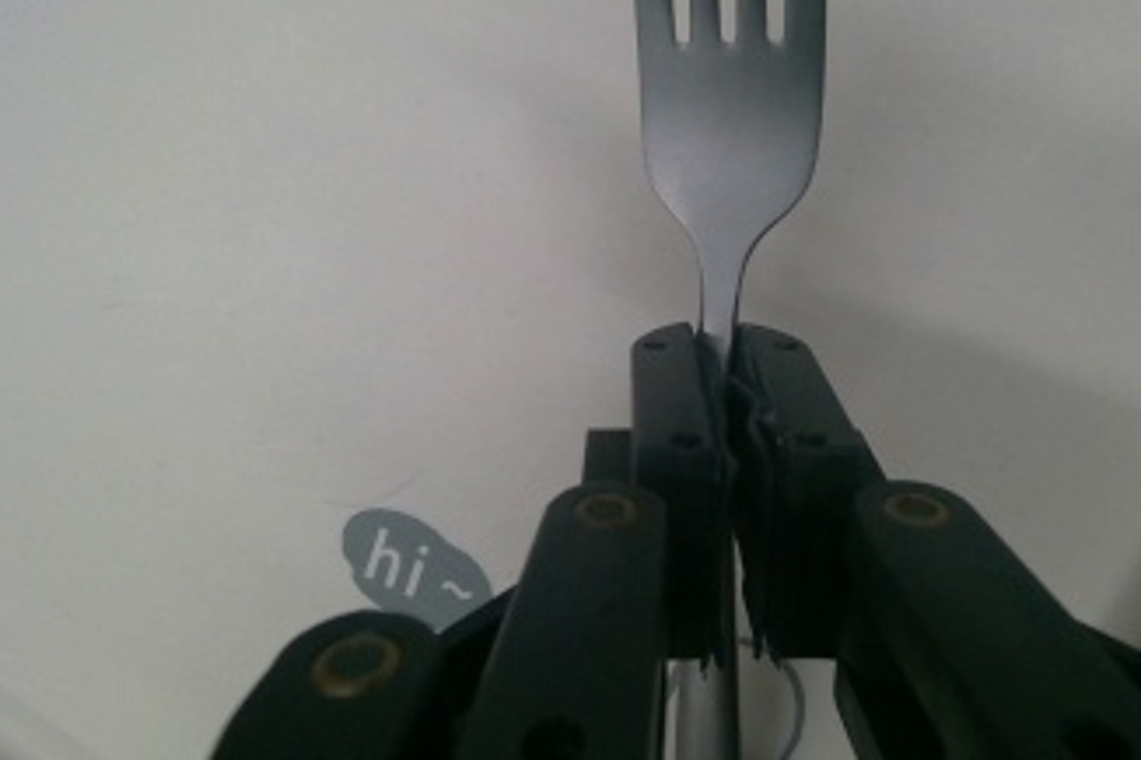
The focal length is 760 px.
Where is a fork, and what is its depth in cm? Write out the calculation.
Pixel: (733, 89)
Edge pixels: (645, 145), (817, 145)
Size in the image = 817 - 645 = 172 px
True size ≈ 1.9 cm
Distance from the camera = focal length × true size / size in the image = 760 × 1.9 / 172 = 8.4 cm
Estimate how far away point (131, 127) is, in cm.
15.7
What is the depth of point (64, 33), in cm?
16.1
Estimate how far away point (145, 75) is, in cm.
15.7
